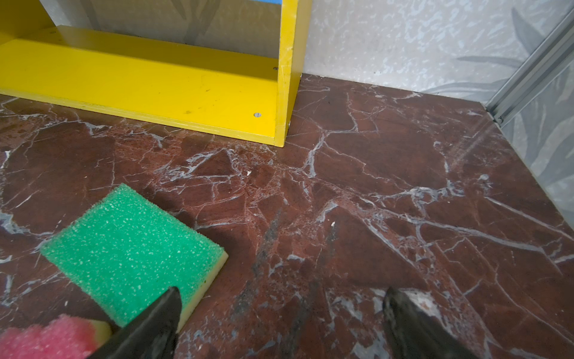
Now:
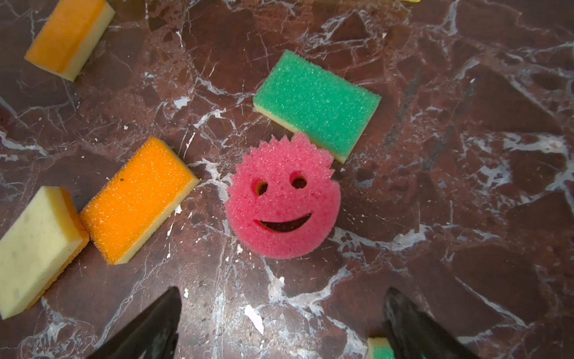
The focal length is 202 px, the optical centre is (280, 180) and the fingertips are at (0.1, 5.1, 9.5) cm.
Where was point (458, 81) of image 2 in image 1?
[320, 224]
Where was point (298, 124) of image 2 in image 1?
[93, 292]
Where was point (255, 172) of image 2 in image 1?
out of view
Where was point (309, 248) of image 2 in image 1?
out of view
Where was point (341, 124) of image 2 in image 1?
[159, 291]
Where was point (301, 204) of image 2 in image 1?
out of view
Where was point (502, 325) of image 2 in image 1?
out of view
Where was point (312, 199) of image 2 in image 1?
out of view
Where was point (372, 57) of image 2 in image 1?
[234, 194]
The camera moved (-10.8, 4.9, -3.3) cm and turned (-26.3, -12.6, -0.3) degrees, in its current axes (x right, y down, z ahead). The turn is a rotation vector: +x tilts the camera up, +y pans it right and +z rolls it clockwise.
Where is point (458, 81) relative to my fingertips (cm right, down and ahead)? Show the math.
Match in image 1: (320, 224)
Lens distortion: small
Corrected for the turn = (320, 224) rotated by (26.3, 12.6, 0.3) degrees = (370, 129)
Shift in x = 370 - 458 = -88 px
Pixels from centre = 370 - 280 = 90 px
Depth = (focal length · move right - pixels from centre · move ahead) / shift = (202 · (-10.8) - 90 · (-3.3)) / (-88) = (-2181.6 - (-297)) / (-88) = -1884.6 / (-88) = 21.4 cm
Right of the camera ≈ 19.0 cm
Down from the camera ≈ -9.8 cm
From the fingertips = (right, down, depth) - fingertips = (19.0, -9.8, 21.4) - (0.1, 5.1, 9.5) = (18.9, -14.9, 11.9) cm
Is that point where the fingertips would close? no
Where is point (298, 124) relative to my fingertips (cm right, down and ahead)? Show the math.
Match in image 1: (93, 292)
Lens distortion: small
Corrected for the turn = (93, 292) rotated by (26.3, 12.6, 0.3) degrees = (177, 181)
Shift in x = 177 - 298 = -121 px
Pixels from centre = 177 - 280 = -103 px
Depth = (focal length · move right - pixels from centre · move ahead) / shift = (202 · (-10.8) - (-103) · (-3.3)) / (-121) = (-2181.6 - 339.9) / (-121) = -2521.5 / (-121) = 20.8 cm
Right of the camera ≈ 1.9 cm
Down from the camera ≈ -5.4 cm
From the fingertips = (right, down, depth) - fingertips = (1.9, -5.4, 20.8) - (0.1, 5.1, 9.5) = (1.8, -10.5, 11.3) cm
Is that point where the fingertips would close? no
